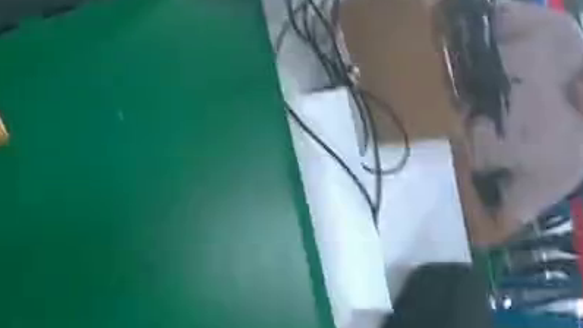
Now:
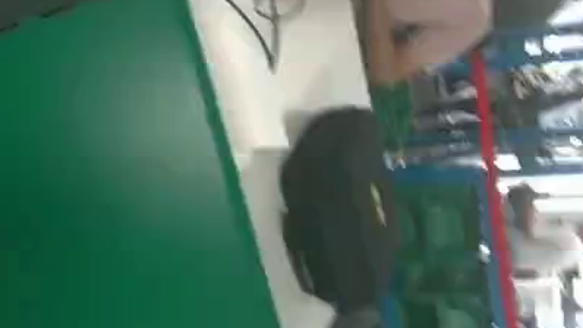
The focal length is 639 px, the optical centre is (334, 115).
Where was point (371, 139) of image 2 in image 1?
[475, 299]
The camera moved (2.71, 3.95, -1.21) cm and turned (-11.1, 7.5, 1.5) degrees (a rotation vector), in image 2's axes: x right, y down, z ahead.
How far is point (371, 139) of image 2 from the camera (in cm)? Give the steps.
Match in image 1: (475, 299)
Lens distortion: small
With the camera's turn undone = (475, 299) rotated by (11.1, -7.5, -1.5) degrees = (389, 166)
Disparity in y = 166 - 139 = 27 px
Pixels from centre = 166 - 115 = 51 px
Depth = (focal length * move down - pixels from centre * move ahead) / disparity = (639 * 3.95 - 51 * (-1.21)) / 27 = (2524.05 - (-61.71)) / 27 = 2585.76 / 27 = 95.8 cm
